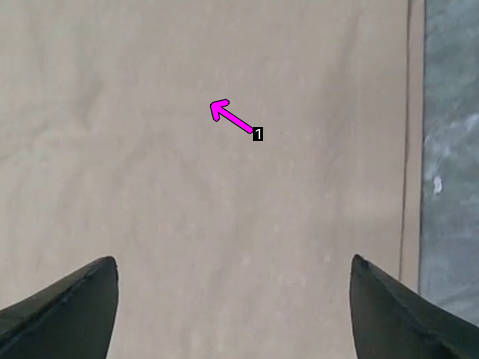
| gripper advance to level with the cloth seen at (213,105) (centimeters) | 12 |
